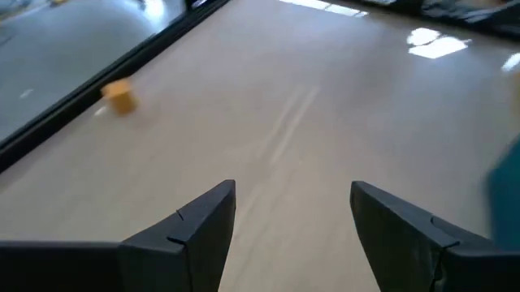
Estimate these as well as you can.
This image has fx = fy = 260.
(1) What's the grasp width for the orange block? I need it in centimeters.
Solution: ~3.5 centimetres
(2) What's the camera depth reading for the orange block? I need it in centimeters.
Solution: ~35.4 centimetres
